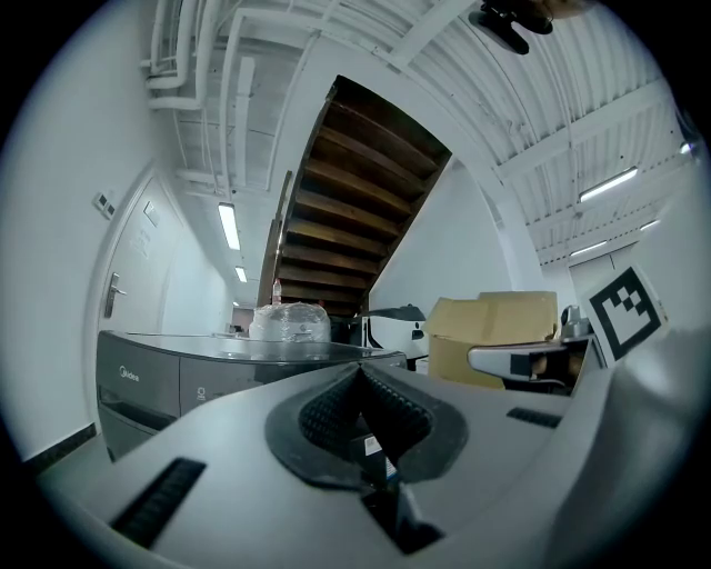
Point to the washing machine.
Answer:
[167, 378]

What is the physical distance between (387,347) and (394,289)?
2.953 feet

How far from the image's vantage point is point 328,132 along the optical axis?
100.4 cm

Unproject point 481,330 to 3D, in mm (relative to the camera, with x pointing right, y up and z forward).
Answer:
(506, -195, 576)

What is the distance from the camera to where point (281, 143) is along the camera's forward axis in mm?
1097

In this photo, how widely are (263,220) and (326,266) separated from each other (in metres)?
1.345

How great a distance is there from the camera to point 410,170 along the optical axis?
4.651 feet

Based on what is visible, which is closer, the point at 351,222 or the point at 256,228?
the point at 351,222

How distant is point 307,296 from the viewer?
202.0cm

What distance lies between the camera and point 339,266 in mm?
1853

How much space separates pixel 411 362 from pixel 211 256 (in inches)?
140.91

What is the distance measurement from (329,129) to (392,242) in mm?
1304

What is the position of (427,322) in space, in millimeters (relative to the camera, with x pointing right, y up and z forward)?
(358, -205, 805)

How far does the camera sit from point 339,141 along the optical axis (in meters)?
1.046

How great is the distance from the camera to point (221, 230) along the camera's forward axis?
7.716 feet

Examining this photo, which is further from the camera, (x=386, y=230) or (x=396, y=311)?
(x=386, y=230)

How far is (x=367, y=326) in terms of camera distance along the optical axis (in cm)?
137.9

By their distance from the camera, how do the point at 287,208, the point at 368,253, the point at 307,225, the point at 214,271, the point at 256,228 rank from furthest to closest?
the point at 214,271
the point at 256,228
the point at 368,253
the point at 307,225
the point at 287,208
